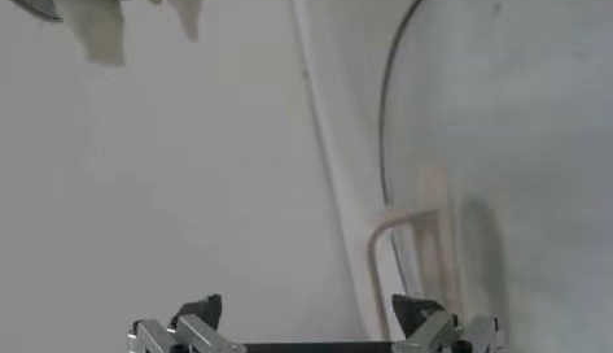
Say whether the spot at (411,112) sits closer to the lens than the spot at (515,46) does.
No.

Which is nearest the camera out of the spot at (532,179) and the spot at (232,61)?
The spot at (532,179).

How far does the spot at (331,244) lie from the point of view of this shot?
0.622m.

